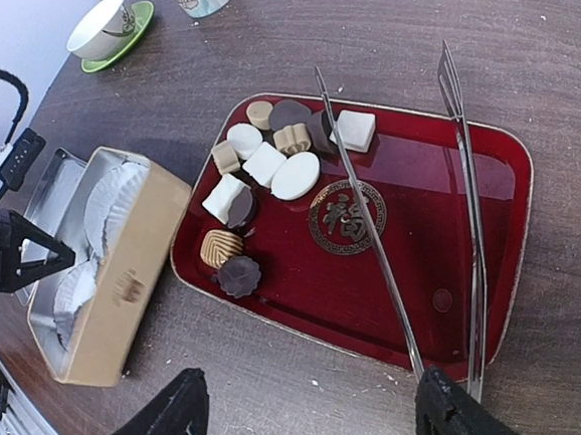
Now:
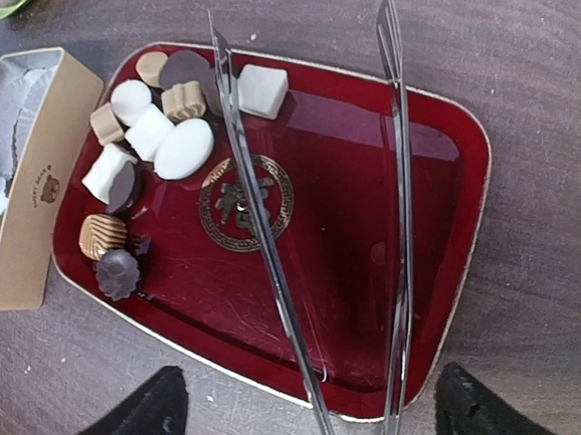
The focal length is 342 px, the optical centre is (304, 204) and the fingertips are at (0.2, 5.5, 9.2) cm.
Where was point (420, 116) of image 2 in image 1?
[477, 142]
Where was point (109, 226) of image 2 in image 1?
[230, 238]
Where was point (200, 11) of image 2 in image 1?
[291, 69]
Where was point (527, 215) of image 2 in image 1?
[567, 213]
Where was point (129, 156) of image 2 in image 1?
[244, 183]
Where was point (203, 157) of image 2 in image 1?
[312, 182]
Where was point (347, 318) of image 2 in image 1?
[431, 303]
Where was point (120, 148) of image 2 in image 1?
[236, 177]
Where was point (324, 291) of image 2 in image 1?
[413, 283]
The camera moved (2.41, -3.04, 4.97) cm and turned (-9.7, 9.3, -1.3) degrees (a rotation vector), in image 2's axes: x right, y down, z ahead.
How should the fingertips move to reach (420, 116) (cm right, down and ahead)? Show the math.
Match in image 1: (477, 142)
Lens distortion: noticeable, but triangulation still works here
Corrected for the turn = (477, 142) rotated by (9.7, -9.3, 1.3) degrees = (420, 89)
Parallax in y = 89 - 116 = -27 px
Pixels from centre = 89 - 204 = -115 px
Depth = (focal length * move down - pixels from centre * move ahead) / parallax = (342 * (-3.04) - (-115) * 4.97) / (-27) = (-1039.68 - (-571.55)) / (-27) = -468.13 / (-27) = 17.3 cm
Right of the camera ~ 6.3 cm
Down from the camera ~ -4.8 cm
From the fingertips = (right, down, depth) - fingertips = (6.3, -4.8, 17.3) - (0.2, 5.5, 9.2) = (6.1, -10.3, 8.1) cm
Between the fingers? no
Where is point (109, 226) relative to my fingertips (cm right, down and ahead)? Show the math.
Match in image 1: (230, 238)
Lens distortion: too large to triangulate
Estimated depth ~ 17.8 cm
Right of the camera ~ -11.5 cm
Down from the camera ~ 1.3 cm
From the fingertips = (right, down, depth) - fingertips = (-11.5, 1.3, 17.8) - (0.2, 5.5, 9.2) = (-11.7, -4.2, 8.6) cm
Between the fingers? no
